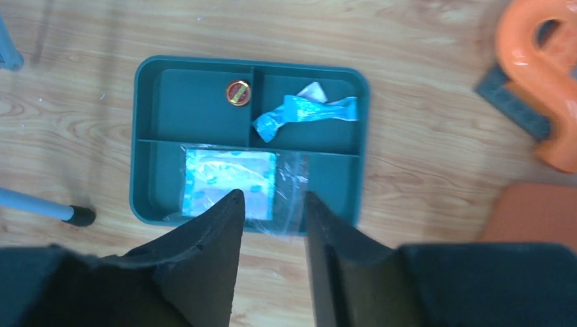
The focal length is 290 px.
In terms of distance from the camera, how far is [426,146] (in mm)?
291

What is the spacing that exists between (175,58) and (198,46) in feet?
0.117

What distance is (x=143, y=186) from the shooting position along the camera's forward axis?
0.284 meters

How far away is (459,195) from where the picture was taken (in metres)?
0.293

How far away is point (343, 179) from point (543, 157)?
0.191m

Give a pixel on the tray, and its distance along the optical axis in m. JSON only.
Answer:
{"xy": [194, 109], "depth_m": 0.290}

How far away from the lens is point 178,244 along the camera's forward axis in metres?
0.079

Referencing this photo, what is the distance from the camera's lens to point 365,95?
0.266m

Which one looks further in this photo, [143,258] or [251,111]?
[251,111]

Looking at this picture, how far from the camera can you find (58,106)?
295 millimetres

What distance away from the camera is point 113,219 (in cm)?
30.0

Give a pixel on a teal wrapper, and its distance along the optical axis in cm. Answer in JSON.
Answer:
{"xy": [302, 112], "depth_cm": 27.5}

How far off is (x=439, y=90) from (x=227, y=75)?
0.210 m

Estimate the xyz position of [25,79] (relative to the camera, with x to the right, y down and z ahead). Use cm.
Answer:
(-26.5, -8.4, 29.4)

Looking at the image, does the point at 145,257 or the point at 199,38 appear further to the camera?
the point at 199,38

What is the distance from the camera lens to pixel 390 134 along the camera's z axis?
29.1cm

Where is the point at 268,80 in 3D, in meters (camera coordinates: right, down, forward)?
(-0.017, -0.080, 0.286)

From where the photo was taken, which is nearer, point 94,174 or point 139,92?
point 139,92

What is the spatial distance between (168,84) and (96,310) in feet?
0.926
